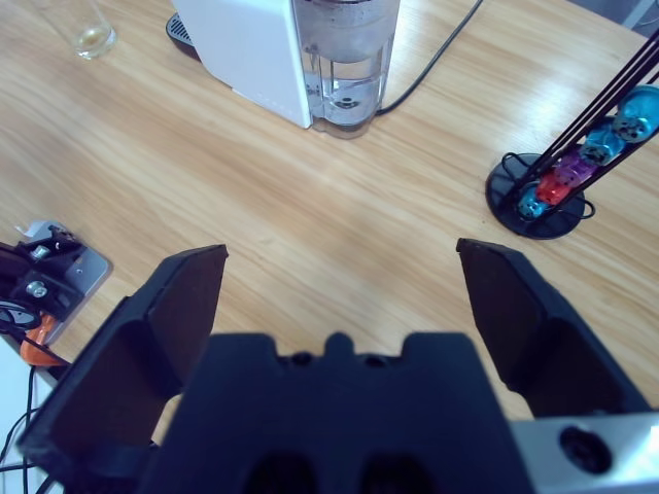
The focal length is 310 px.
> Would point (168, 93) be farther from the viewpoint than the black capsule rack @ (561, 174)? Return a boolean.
True
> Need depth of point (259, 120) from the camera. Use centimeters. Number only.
40.2
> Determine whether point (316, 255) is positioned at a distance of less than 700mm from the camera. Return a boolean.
True
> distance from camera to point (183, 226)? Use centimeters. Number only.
36.1
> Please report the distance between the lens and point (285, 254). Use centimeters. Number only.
34.9
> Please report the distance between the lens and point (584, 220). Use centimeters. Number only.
35.1
